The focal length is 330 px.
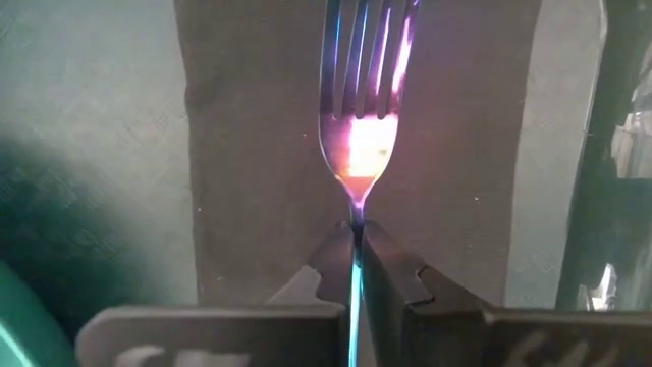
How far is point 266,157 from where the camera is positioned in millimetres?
117

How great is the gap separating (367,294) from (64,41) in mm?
131

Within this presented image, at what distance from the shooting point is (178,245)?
0.13m

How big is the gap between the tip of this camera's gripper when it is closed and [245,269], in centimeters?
4.6

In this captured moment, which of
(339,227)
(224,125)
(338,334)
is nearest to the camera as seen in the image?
(338,334)

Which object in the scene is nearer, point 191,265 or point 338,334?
point 338,334

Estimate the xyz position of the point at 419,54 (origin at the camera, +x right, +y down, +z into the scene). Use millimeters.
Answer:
(32, -45, 115)

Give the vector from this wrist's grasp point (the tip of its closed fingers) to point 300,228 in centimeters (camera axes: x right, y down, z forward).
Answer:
(-2.0, -0.2, 1.1)

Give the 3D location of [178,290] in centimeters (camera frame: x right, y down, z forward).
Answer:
(-5.8, 4.2, 13.0)

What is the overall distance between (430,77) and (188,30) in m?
0.08

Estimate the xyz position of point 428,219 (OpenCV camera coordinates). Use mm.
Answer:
(38, 14, 124)

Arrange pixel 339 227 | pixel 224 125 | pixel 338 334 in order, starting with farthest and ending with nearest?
pixel 224 125, pixel 339 227, pixel 338 334

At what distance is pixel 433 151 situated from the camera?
0.396ft

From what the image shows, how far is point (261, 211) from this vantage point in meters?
0.12

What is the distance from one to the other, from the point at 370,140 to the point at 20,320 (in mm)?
123

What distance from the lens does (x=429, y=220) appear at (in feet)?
0.41

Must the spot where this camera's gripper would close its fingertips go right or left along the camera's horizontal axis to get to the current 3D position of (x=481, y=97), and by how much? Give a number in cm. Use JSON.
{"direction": "right", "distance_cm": 4.5}

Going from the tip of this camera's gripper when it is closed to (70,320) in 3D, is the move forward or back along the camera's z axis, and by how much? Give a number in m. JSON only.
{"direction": "forward", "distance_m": 0.023}

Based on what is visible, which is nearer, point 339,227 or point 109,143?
point 339,227

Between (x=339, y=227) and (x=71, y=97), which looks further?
(x=71, y=97)

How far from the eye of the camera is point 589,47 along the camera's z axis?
0.379ft

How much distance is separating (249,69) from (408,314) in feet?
0.30

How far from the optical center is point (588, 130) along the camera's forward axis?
0.12 m

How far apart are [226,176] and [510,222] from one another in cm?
10.8

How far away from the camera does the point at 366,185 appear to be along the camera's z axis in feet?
0.35

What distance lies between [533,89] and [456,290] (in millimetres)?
92

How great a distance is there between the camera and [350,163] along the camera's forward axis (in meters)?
0.10
